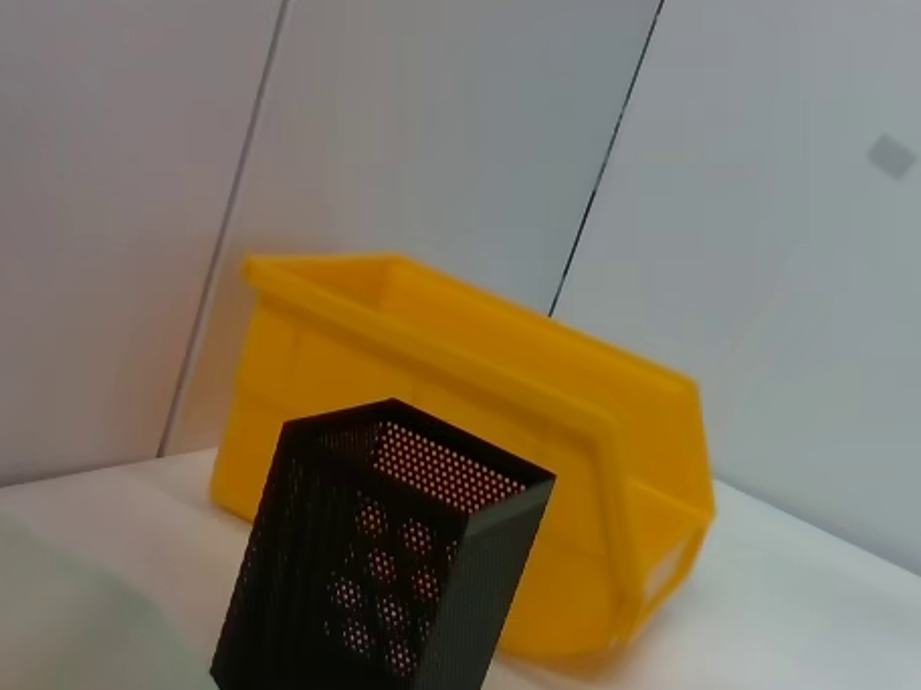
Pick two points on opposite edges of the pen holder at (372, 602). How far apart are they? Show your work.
Physical span ≈ 9.6 cm
Opposite edges: (242, 559), (495, 650)
Apparent span = sqrt((495 - 242)^2 + (650 - 559)^2) = 269 px
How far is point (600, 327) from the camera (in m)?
0.95
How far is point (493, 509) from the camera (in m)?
0.38
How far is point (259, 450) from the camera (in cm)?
55.2
